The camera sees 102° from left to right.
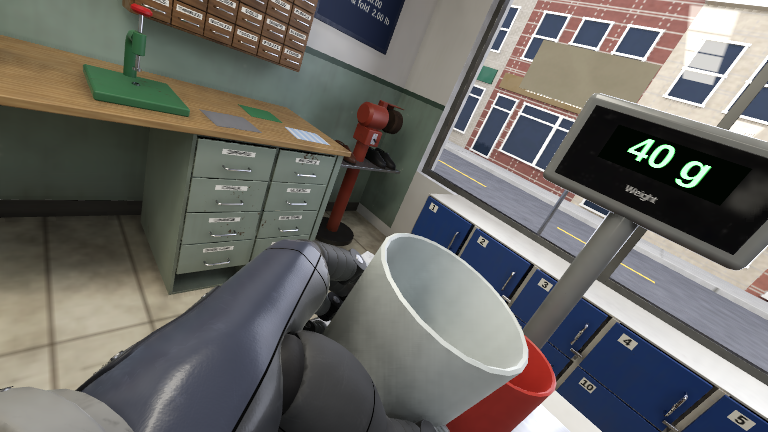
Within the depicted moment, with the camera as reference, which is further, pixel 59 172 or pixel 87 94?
pixel 59 172

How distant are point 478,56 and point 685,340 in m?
2.173

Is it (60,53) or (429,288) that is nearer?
(429,288)

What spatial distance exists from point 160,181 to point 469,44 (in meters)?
2.255

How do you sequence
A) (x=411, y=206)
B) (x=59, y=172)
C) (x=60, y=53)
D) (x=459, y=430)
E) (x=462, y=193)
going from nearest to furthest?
1. (x=459, y=430)
2. (x=60, y=53)
3. (x=59, y=172)
4. (x=462, y=193)
5. (x=411, y=206)

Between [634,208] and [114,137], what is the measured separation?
2.198 m

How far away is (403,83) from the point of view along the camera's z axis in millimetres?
2790

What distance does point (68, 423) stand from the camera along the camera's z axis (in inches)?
1.96

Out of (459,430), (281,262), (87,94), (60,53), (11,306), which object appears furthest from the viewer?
(60,53)

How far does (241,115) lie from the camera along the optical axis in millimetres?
1560

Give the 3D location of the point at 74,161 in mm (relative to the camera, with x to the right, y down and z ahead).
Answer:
(-1592, -280, 1611)

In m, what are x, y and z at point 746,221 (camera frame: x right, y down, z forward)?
(0.292, 0.004, 0.253)

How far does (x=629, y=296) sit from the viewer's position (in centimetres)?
183.4

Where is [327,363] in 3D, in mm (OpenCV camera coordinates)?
(-16, 43, 91)

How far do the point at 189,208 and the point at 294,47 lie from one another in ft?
3.627

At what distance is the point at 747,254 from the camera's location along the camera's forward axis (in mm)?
253

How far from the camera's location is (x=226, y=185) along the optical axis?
4.583ft

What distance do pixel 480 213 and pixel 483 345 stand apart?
2100mm

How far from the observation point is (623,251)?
1847 millimetres

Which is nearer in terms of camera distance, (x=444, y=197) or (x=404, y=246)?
(x=404, y=246)

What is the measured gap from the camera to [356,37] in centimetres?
225.2

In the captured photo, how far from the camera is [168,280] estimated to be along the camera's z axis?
1.507 metres

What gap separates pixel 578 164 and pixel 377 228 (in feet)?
9.117
